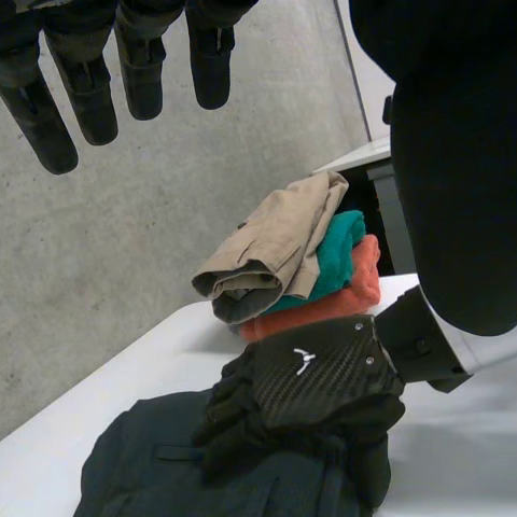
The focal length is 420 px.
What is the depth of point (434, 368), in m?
0.265
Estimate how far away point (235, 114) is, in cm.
135.9
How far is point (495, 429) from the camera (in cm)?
34.9
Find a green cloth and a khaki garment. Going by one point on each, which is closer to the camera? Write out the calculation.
Green cloth: pixel (346, 231), depth ≈ 58.3 cm
Khaki garment: pixel (264, 263), depth ≈ 51.9 cm
Compare the depths: 51.9 < 58.3
Answer: khaki garment
